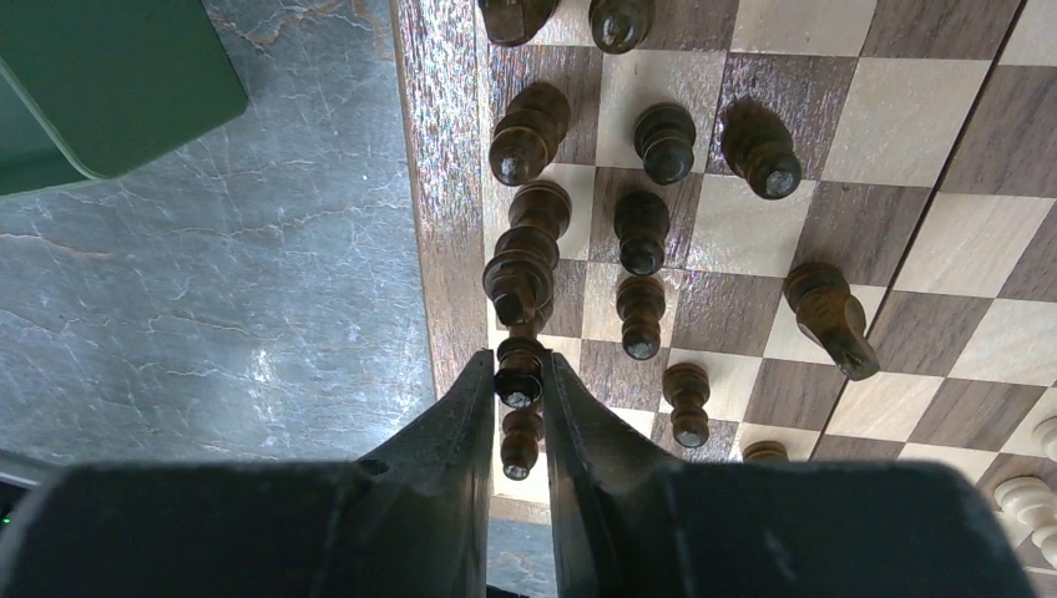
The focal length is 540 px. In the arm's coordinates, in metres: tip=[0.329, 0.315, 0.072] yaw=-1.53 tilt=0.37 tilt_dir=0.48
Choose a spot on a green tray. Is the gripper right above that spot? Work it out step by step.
Green tray: at (119, 80)
Going straight down, the gripper lands at: (518, 363)
Gap right in the image ≈ -0.105 m
Gap up in the image ≈ 0.071 m
Image right, in the arm's axes = (cos(yaw), sin(yaw)) = (cos(-1.53), sin(-1.53)) = (0.041, -0.999)
Image up, in the arm's axes = (-sin(yaw), cos(yaw)) = (0.999, 0.041)
Move = gap right × image right + gap up × image up = -0.105 × (0.041, -0.999) + 0.071 × (0.999, 0.041) = (0.067, 0.108) m
New position = tip + move = (0.329, 0.315) + (0.067, 0.108) = (0.396, 0.423) m
Distance to move = √(0.067² + 0.108²) = 0.127 m
Lined up (within 0.02 m)? 0.127 ≥ 0.02, so no
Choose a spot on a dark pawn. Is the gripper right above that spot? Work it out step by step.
Dark pawn: at (640, 218)
Going straight down, the gripper lands at: (518, 363)
Gap right in the image ≈ 0.029 m
Gap up in the image ≈ 0.036 m
Image right, in the arm's axes = (cos(yaw), sin(yaw)) = (cos(-1.53), sin(-1.53)) = (0.041, -0.999)
Image up, in the arm's axes = (-sin(yaw), cos(yaw)) = (0.999, 0.041)
Move = gap right × image right + gap up × image up = 0.029 × (0.041, -0.999) + 0.036 × (0.999, 0.041) = (0.037, -0.027) m
New position = tip + move = (0.329, 0.315) + (0.037, -0.027) = (0.366, 0.288) m
Distance to move = √(0.037² + (-0.027)²) = 0.046 m
Lined up (within 0.02 m)? 0.046 ≥ 0.02, so no
